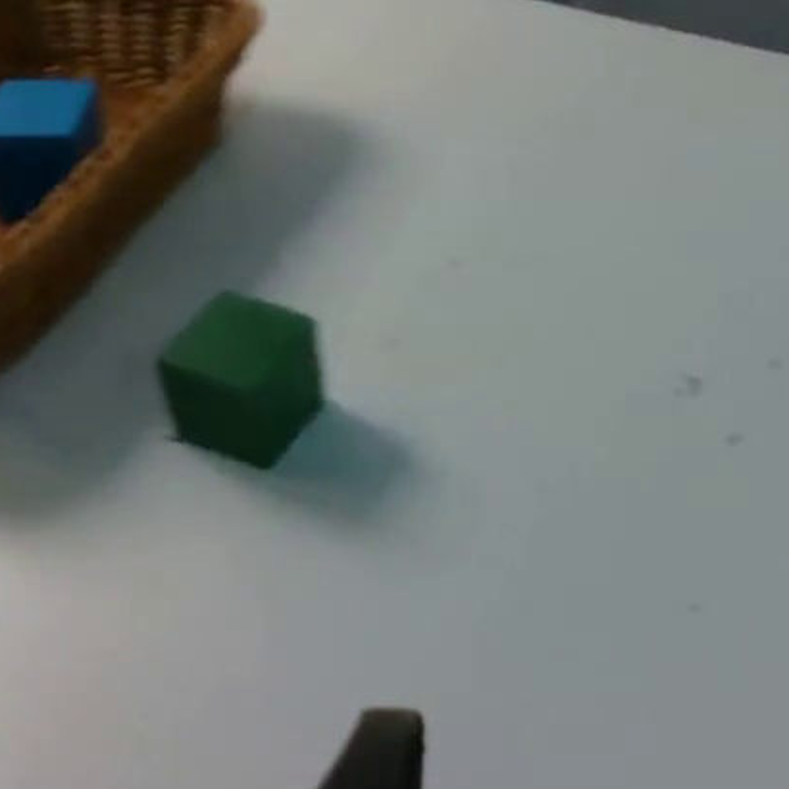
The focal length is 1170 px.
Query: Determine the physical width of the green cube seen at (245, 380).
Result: I'd estimate 0.078 m.
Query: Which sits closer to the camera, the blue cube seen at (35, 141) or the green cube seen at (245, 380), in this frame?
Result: the green cube
